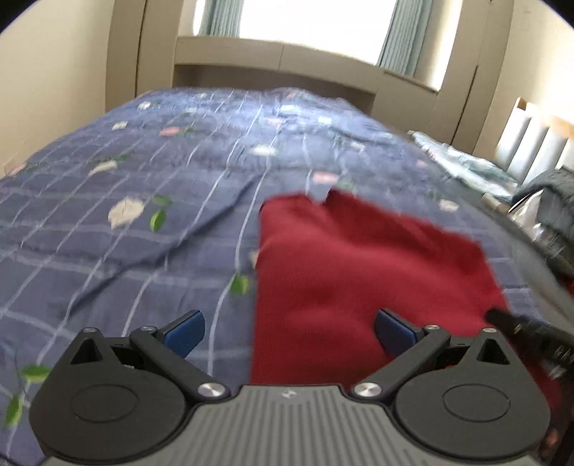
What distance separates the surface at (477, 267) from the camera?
~23.6 cm
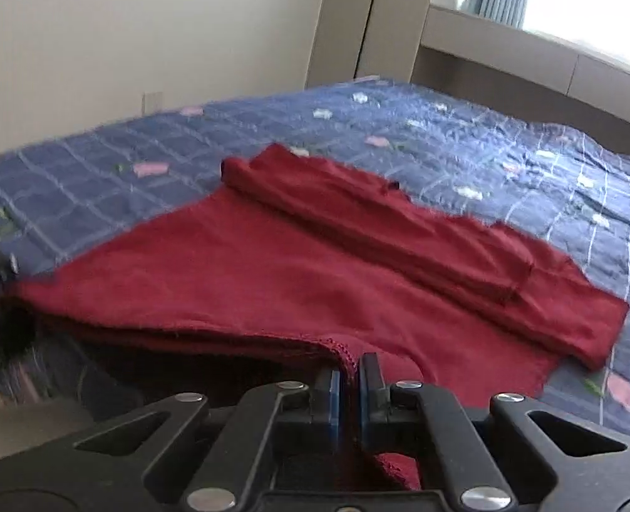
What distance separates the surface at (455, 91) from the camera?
~212.7 cm
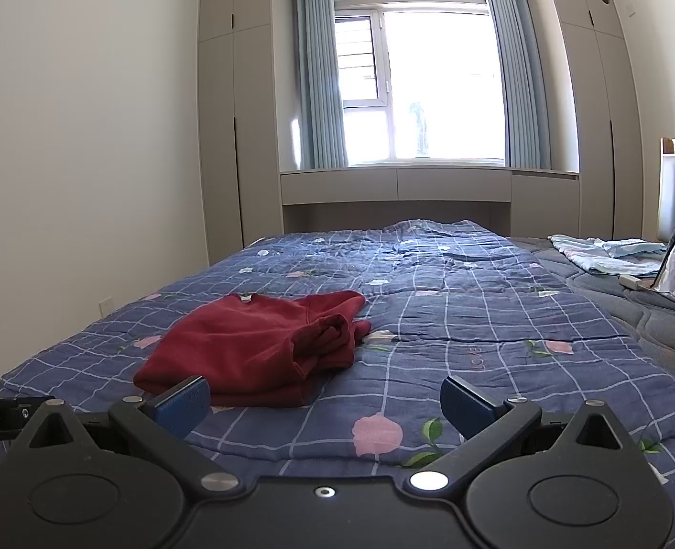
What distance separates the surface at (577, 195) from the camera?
~179.1 cm
